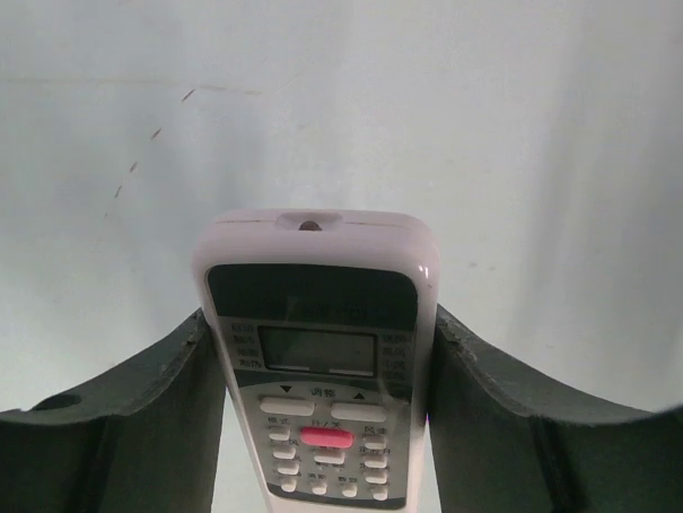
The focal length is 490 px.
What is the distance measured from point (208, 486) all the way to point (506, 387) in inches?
2.70

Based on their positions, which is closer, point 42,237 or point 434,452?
point 434,452

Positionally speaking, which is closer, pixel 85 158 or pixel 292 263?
pixel 292 263

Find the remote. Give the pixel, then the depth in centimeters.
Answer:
[317,355], 11.0 centimeters

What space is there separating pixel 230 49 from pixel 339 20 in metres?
0.048

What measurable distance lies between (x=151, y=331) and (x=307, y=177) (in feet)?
0.306

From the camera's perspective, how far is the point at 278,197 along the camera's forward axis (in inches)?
8.29

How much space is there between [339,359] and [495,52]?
0.189 m

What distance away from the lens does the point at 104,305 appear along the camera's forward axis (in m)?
0.194

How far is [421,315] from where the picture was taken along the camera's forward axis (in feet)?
0.331

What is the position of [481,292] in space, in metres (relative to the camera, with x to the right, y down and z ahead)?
(0.077, 0.020, 0.268)

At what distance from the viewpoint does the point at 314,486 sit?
0.464ft

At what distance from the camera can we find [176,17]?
0.178 metres

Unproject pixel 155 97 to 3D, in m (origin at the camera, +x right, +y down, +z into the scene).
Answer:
(-0.071, -0.060, 0.182)

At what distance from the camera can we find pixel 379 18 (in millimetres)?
208

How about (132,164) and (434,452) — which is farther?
(132,164)

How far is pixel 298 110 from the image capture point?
20.4 centimetres

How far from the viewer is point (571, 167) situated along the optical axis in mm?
271
